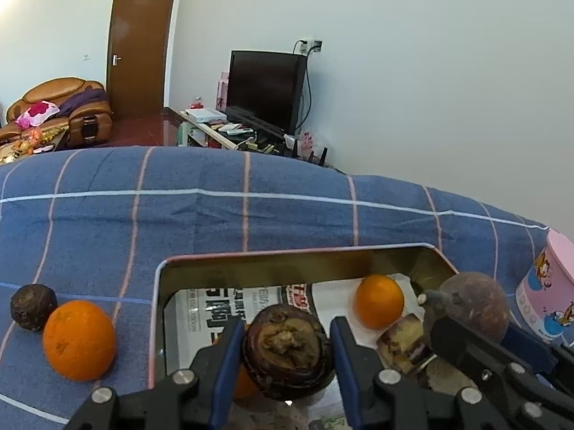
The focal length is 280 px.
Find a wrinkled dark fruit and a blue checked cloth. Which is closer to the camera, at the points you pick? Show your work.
Wrinkled dark fruit: at (289, 351), depth: about 10.1 cm
Blue checked cloth: at (249, 216), depth: about 21.4 cm
Comparison: 10.1 < 21.4
Closer: wrinkled dark fruit
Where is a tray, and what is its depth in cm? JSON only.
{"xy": [295, 261], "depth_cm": 17.7}
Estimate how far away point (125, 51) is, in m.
2.56
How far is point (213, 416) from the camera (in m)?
0.07
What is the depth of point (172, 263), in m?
0.14
